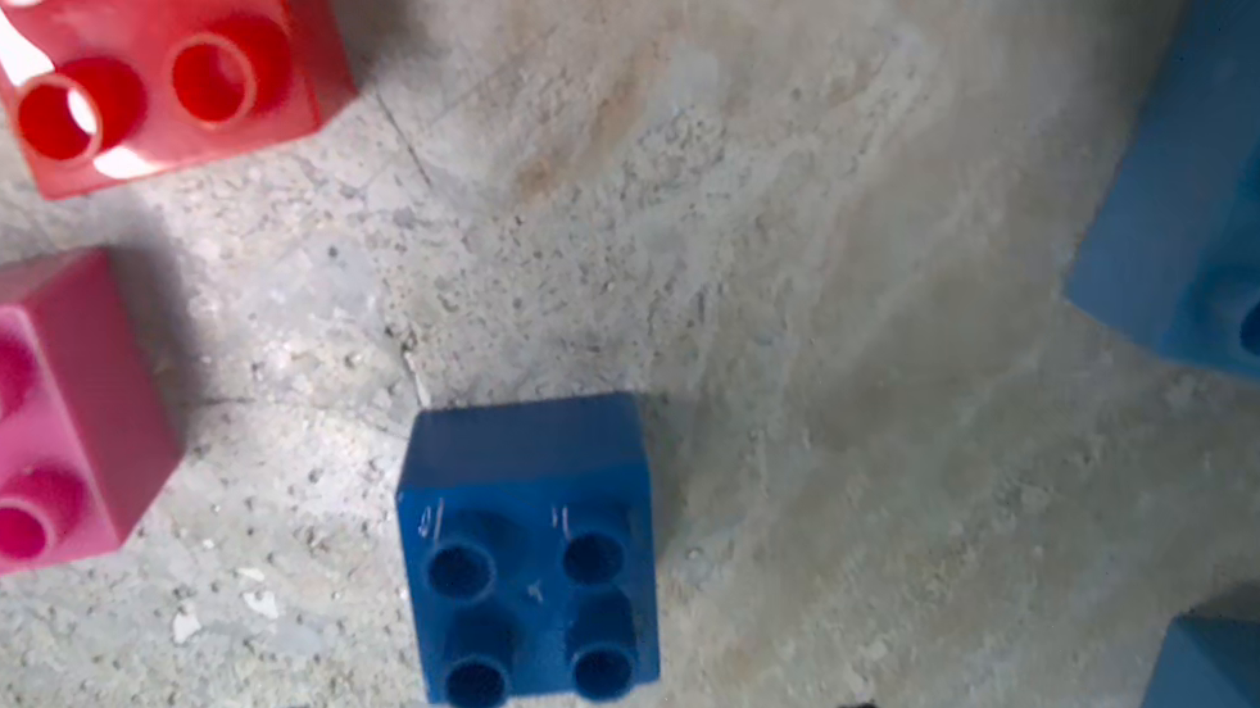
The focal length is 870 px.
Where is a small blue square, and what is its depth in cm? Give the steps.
Location: (526, 549)
Opposite edges: (404, 568), (653, 544)
Size in pixels = sqrt((653 - 404)**2 + (568 - 544)**2) = 250 px
True size ~ 3.0 cm
Depth = focal length * true size / size in pixels = 870 * 3.0 / 250 = 10.4 cm
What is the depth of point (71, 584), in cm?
12.9
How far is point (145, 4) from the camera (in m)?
0.09
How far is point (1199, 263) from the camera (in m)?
0.10
